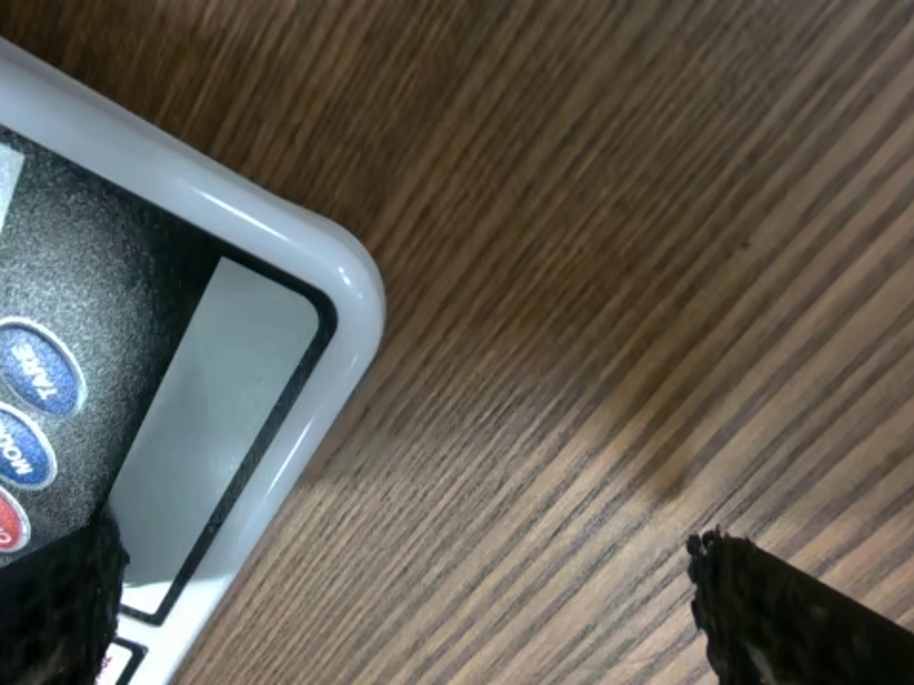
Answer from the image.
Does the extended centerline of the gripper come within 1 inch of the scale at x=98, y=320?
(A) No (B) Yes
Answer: A
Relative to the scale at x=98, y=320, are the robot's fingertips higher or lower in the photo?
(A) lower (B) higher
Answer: A
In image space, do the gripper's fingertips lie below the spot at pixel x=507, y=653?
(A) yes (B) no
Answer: B
